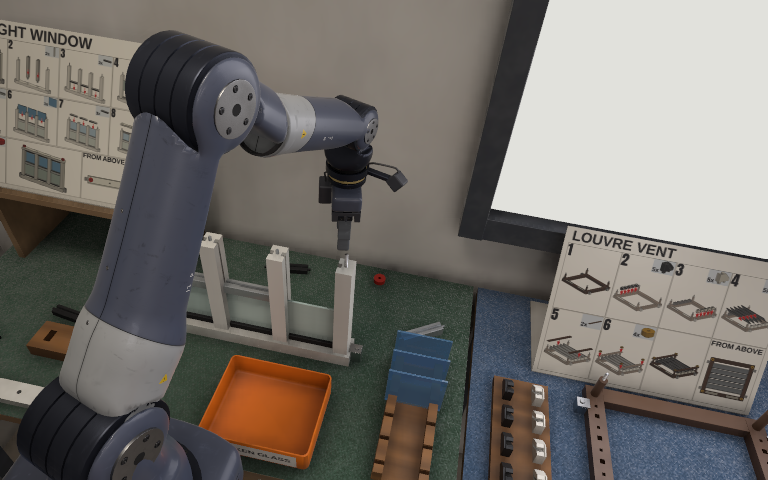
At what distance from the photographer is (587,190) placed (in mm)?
1032

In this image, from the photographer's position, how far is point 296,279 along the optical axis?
4.009 ft

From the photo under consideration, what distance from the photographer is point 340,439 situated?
0.95m

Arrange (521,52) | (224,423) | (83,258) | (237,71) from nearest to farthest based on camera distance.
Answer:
1. (237,71)
2. (521,52)
3. (224,423)
4. (83,258)

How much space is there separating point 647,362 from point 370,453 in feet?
1.85

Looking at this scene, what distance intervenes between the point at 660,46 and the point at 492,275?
22.88 inches

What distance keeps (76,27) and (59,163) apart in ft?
0.85

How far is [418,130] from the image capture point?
1.03m

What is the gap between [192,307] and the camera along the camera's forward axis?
3.511 feet

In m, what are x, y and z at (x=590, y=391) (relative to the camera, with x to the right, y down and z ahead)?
(0.397, 0.292, 1.044)

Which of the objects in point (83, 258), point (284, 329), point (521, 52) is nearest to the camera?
point (521, 52)

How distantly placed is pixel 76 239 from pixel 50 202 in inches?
10.33

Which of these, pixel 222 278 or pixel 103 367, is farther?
pixel 222 278

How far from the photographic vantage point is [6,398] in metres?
0.94

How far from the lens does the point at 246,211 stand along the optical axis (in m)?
1.25

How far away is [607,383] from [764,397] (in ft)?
1.07

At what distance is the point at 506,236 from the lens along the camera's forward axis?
3.595 feet

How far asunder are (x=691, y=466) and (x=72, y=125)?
127.5 cm

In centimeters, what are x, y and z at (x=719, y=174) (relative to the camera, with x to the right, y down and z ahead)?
(59.4, -11.6, 96.0)

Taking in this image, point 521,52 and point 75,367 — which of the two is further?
point 521,52

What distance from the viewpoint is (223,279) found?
3.256 ft

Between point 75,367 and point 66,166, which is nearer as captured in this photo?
point 75,367

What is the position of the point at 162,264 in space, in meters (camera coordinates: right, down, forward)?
(-0.207, 0.023, 0.506)
